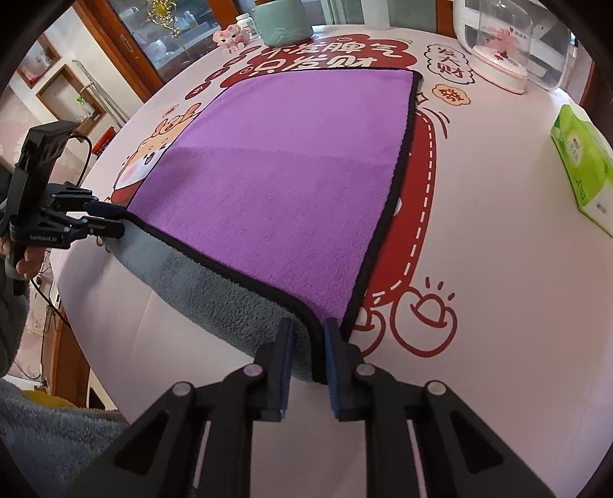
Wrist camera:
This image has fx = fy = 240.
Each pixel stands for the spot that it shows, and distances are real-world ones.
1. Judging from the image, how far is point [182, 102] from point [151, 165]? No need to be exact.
Approximately 19 cm.
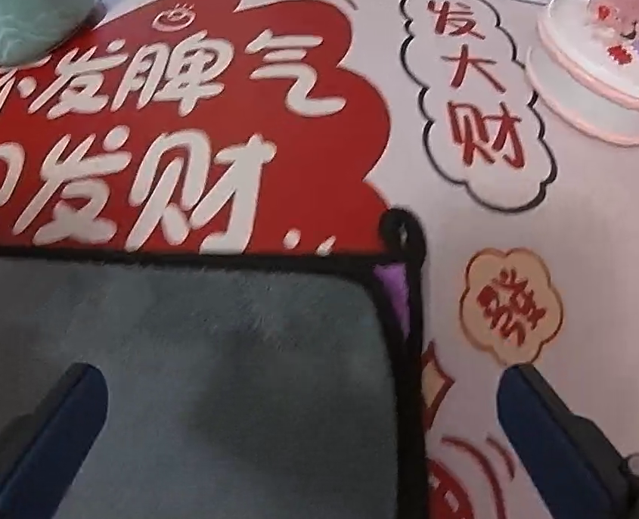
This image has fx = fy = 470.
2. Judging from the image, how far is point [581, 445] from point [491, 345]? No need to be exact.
Approximately 11 cm.
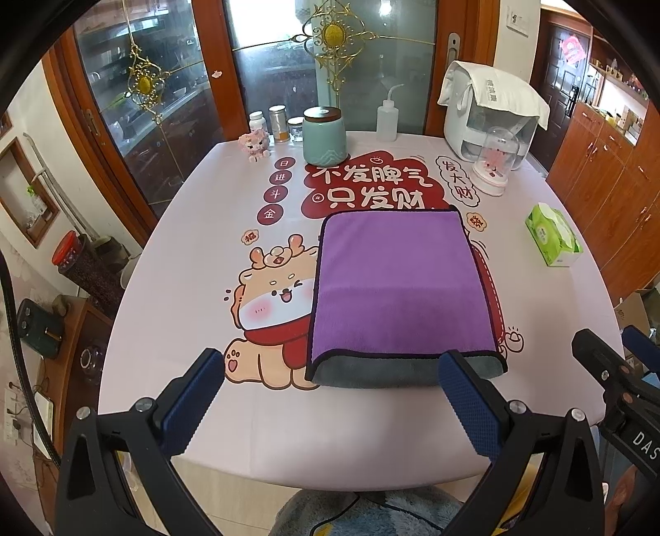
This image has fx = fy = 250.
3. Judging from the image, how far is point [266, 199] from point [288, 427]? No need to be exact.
Approximately 46 cm.
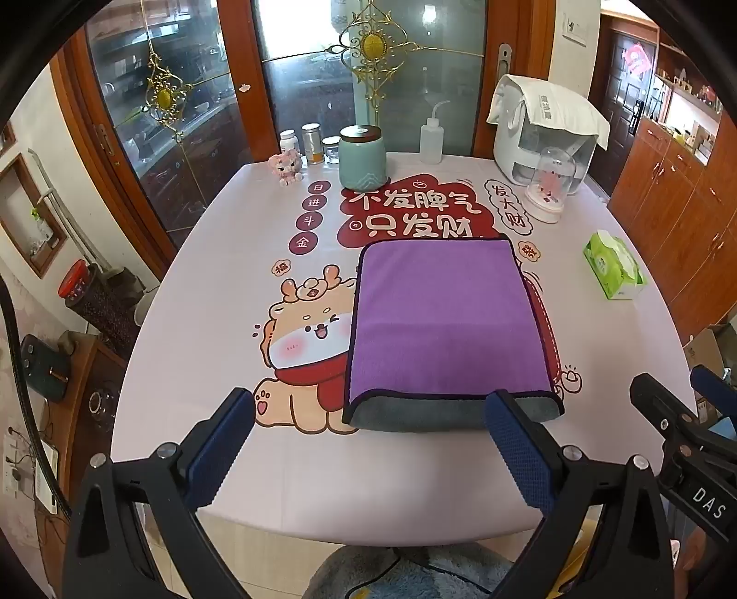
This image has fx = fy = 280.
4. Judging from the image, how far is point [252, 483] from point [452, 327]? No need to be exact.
Approximately 35 cm.
